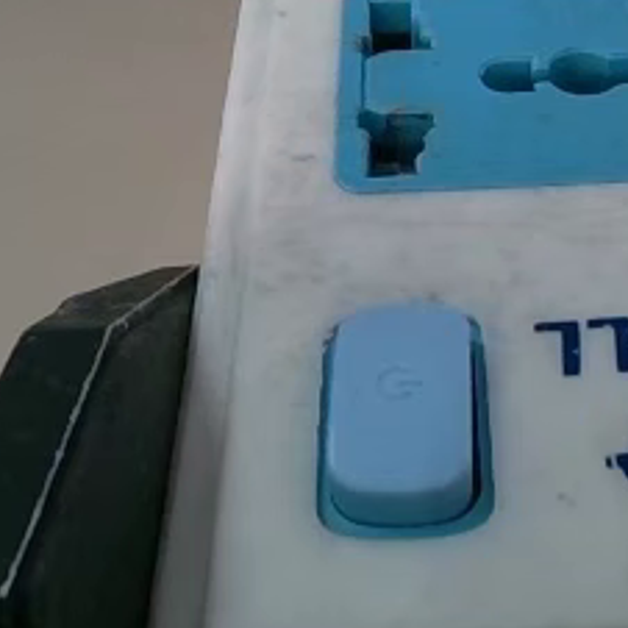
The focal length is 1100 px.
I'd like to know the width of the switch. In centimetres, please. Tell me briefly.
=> The switch: about 1.0 cm.
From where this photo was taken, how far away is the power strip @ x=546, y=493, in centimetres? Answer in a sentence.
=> It's roughly 7.6 cm from the lens.
